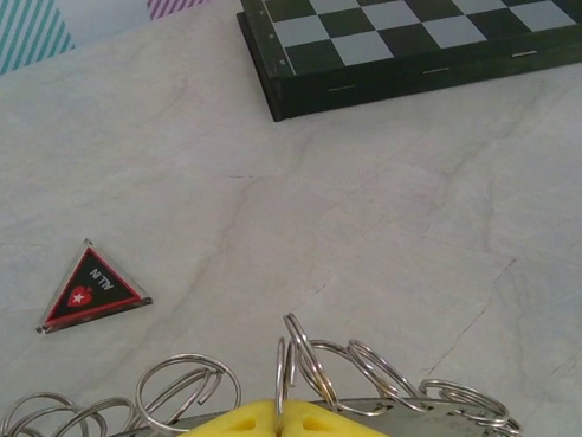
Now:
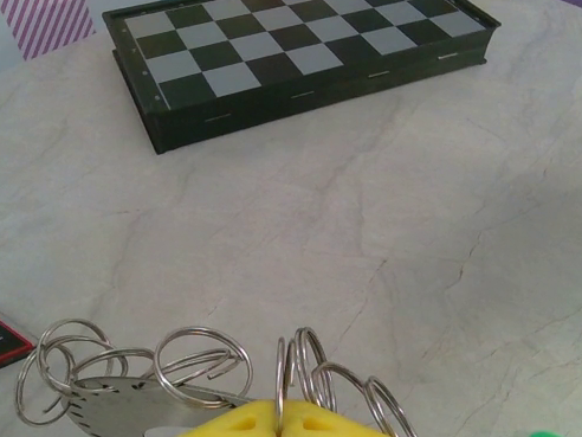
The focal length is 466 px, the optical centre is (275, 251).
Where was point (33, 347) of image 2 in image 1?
[140, 300]
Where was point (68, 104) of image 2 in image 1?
[189, 65]
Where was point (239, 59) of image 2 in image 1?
[371, 28]
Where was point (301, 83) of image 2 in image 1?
[436, 57]
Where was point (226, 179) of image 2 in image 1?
[344, 153]
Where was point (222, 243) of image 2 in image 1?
[336, 219]
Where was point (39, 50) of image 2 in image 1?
[166, 9]
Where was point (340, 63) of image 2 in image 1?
[482, 38]
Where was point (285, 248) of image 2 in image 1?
[403, 232]
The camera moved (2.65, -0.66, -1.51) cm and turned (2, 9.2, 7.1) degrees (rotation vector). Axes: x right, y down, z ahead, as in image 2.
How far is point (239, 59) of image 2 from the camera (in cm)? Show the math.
Same point in image 1: (371, 28)
Lens distortion: small
Without the rotation = (371, 28) rotated by (-2, -9.2, -7.1) degrees = (268, 46)
Disparity in x = 268 - 239 = 29 px
Pixels from centre = 268 - 275 = -7 px
Depth = (focal length * move right - pixels from centre * move ahead) / disparity = (466 * 2.65 - (-7) * (-1.51)) / 29 = (1234.9 - 10.57) / 29 = 1224.33 / 29 = 42.2 cm
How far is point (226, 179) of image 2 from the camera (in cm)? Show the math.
Same point in image 1: (344, 153)
Lens distortion: small
Without the rotation = (344, 153) rotated by (-2, -9.2, -7.1) degrees = (257, 168)
Disparity in x = 257 - 226 = 31 px
Pixels from centre = 257 - 275 = -18 px
Depth = (focal length * move right - pixels from centre * move ahead) / disparity = (466 * 2.65 - (-18) * (-1.51)) / 31 = (1234.9 - 27.18) / 31 = 1207.72 / 31 = 39.0 cm
